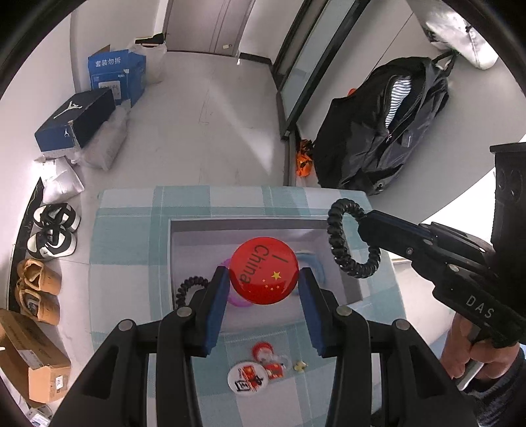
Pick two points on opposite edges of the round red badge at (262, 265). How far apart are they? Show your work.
True size ≈ 4.2 cm
Edge pixels: (257, 237), (270, 304)
Size in the image = sqrt((270 - 257)^2 + (304 - 237)^2) = 68 px
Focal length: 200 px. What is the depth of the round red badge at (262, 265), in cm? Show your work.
Distance = focal length * true size / size in the image = 200 * 4.2 / 68 = 12.4 cm
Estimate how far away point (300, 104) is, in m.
0.83
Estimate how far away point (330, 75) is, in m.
0.69
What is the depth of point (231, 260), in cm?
12.1
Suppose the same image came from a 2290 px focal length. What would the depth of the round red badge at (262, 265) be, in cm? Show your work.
Distance = focal length * true size / size in the image = 2290 * 4.2 / 68 = 141.4 cm
